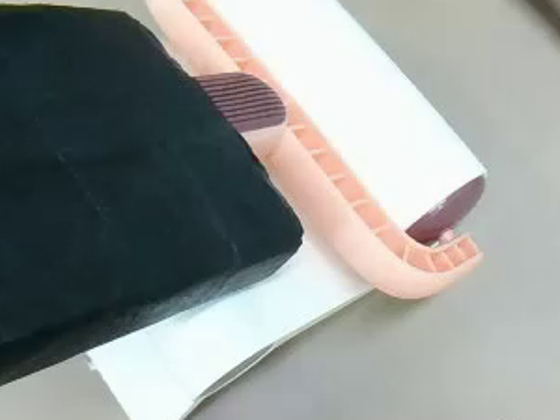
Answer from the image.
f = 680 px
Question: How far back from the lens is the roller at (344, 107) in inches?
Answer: ~7.6in

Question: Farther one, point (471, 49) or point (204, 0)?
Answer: point (471, 49)

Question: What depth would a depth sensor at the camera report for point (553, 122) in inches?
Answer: ~9.7in

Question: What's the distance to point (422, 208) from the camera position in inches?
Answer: ~7.2in

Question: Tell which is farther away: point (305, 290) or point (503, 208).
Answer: point (503, 208)

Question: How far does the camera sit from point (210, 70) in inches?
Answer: ~7.8in

